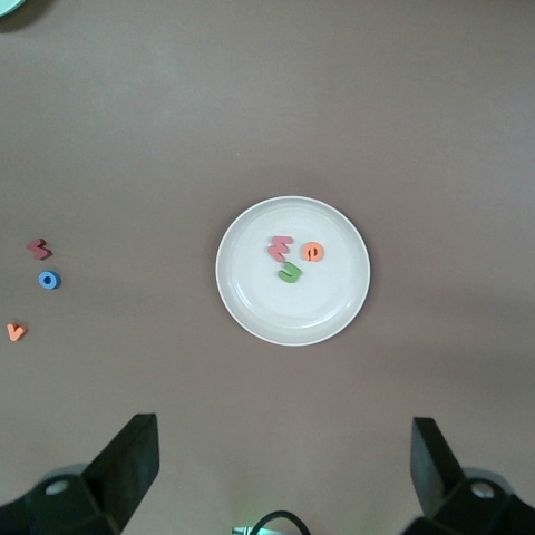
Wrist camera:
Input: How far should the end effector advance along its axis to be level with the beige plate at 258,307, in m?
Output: 0.425 m or so.
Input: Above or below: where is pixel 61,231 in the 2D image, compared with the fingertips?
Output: Pixel 61,231 appears above the fingertips in the 2D image.
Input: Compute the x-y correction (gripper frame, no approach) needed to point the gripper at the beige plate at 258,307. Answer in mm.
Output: Move 66 mm left and 41 mm down.
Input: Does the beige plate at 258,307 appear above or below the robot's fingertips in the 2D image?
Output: The beige plate at 258,307 appears above the robot's fingertips in the 2D image.
